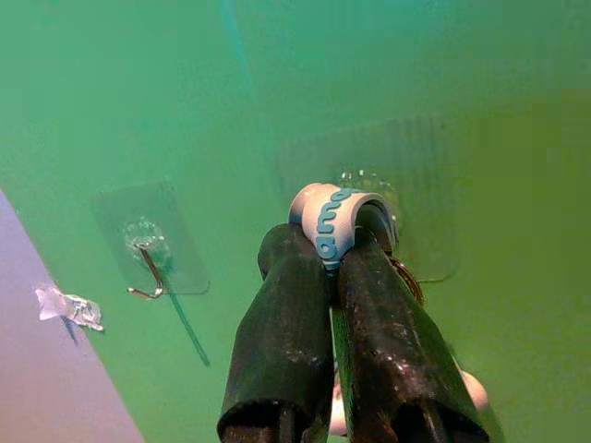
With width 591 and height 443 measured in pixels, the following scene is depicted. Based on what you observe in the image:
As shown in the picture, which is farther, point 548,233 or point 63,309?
point 63,309

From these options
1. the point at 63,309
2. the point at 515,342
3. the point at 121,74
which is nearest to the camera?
the point at 515,342

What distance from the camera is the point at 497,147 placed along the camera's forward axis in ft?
0.398

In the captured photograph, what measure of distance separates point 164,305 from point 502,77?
0.202 metres

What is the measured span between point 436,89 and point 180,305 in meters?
0.173

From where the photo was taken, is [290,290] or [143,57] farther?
[143,57]

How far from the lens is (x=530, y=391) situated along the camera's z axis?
0.152 meters

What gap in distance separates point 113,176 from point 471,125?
16.9 centimetres

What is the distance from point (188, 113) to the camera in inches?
6.34

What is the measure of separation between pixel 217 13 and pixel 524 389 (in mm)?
192

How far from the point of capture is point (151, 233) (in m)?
0.202

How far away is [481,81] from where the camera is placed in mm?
115

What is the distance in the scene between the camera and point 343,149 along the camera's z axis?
0.463 feet

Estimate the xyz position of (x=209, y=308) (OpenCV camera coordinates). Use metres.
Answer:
(-0.048, 0.051, 0.207)

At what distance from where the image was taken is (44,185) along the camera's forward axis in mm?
221

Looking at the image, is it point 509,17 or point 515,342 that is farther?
point 515,342

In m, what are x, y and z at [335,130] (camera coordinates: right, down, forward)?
(0.015, -0.032, 0.139)

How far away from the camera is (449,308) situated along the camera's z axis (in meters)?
0.152

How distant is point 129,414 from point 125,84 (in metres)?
0.265

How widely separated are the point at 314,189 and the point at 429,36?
59 millimetres

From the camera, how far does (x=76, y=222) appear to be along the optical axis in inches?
8.84

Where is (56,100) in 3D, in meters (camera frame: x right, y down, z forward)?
(-0.121, -0.059, 0.189)

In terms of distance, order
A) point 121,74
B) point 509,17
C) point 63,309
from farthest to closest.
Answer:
1. point 63,309
2. point 121,74
3. point 509,17
